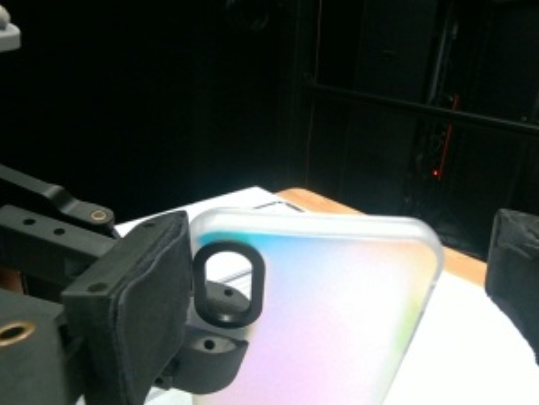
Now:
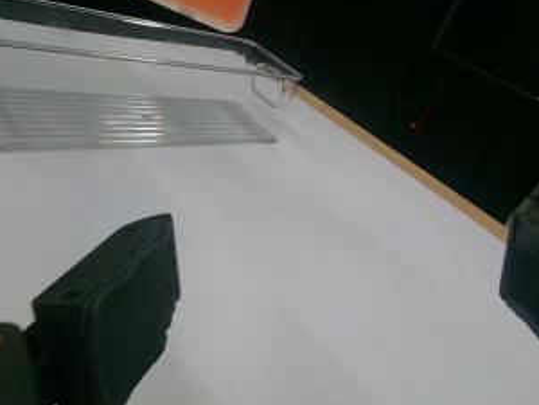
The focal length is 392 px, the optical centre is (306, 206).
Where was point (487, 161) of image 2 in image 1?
[524, 191]
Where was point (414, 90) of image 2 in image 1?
[427, 141]
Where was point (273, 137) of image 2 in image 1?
hidden
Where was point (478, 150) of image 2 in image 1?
[511, 183]
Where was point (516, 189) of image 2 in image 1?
out of view
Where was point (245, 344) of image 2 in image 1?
out of view
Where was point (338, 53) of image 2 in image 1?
[345, 129]
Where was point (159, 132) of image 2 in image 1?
hidden
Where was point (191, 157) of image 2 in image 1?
hidden
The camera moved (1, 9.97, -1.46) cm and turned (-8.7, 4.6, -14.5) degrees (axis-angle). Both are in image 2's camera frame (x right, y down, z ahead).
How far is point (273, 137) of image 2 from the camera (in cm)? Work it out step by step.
In image 1: hidden, so can't triangulate
Depth by eye: about 41.8 cm
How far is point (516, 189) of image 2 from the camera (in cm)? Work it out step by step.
In image 1: out of view, so can't triangulate
Depth by eye: about 162.2 cm
